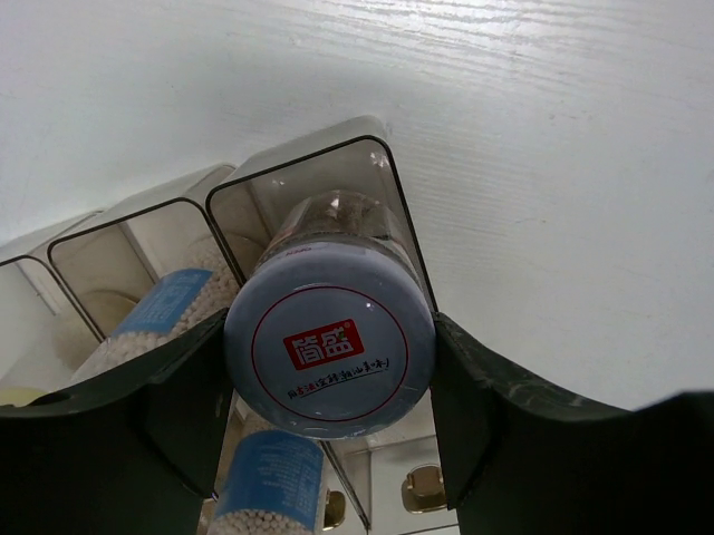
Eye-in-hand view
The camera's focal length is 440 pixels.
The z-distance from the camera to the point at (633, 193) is 23 centimeters.
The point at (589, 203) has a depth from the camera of 23 centimeters.
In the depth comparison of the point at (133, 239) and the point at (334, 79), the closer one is the point at (334, 79).
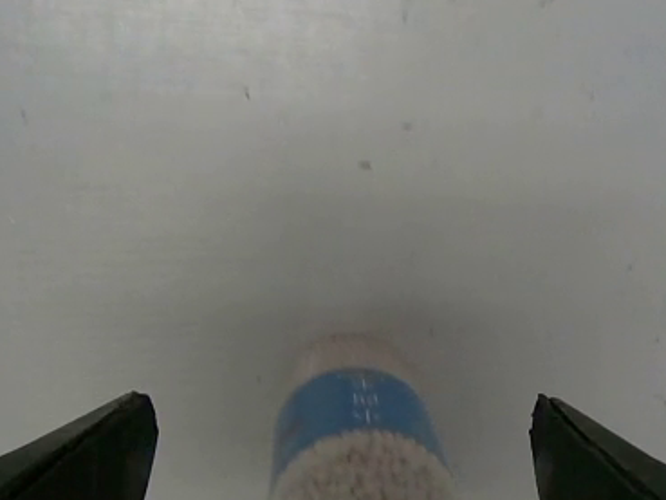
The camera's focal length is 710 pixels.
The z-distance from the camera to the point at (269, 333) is 29 centimeters.
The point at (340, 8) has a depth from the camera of 27 centimeters.
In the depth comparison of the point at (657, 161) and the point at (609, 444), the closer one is the point at (609, 444).
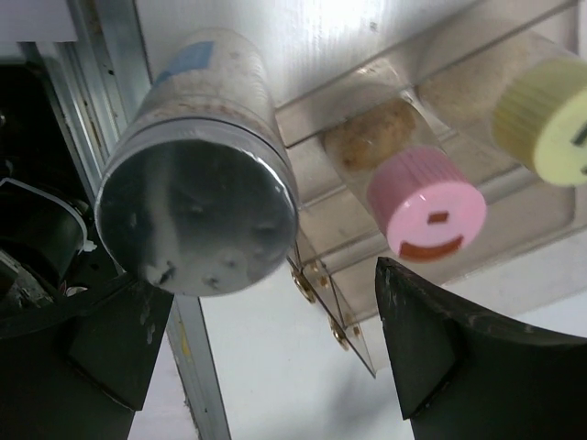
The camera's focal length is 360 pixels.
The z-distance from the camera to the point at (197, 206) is 10 centimeters.
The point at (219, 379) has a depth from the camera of 41 centimeters.
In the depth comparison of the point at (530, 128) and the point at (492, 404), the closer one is the point at (492, 404).
